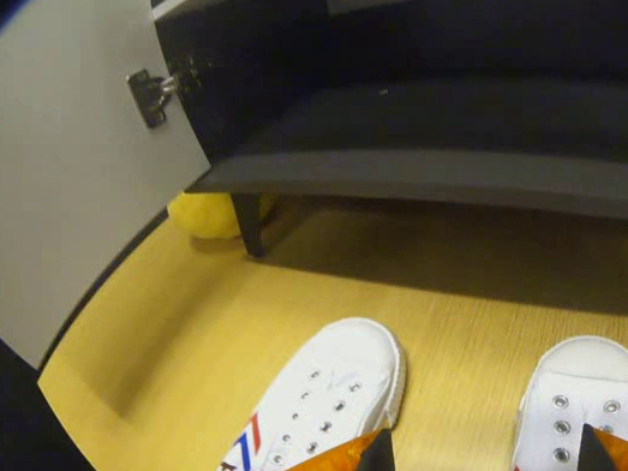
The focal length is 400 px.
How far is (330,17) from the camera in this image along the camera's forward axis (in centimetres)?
40.7

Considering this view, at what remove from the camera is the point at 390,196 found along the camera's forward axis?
218mm

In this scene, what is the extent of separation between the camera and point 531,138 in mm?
201

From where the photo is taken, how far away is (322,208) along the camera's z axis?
1.447 feet

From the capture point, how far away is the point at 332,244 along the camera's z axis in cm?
38.0

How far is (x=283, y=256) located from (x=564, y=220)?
0.276m

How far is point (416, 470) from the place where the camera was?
0.596ft

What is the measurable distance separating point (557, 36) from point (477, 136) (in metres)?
0.207

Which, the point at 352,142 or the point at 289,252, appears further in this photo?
the point at 289,252

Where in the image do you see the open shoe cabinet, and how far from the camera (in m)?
[496, 179], 0.179 m

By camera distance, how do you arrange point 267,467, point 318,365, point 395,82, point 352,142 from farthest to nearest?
point 395,82, point 352,142, point 318,365, point 267,467

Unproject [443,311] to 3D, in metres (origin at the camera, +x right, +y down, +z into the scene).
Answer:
(0.094, 0.064, 0.265)

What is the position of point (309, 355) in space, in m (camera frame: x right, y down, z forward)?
(-0.007, 0.089, 0.250)

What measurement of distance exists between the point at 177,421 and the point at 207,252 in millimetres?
231

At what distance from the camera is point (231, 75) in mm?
335

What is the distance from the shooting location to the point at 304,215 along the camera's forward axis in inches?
17.42

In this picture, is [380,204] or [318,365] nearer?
[318,365]

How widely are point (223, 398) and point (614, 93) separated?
1.413ft
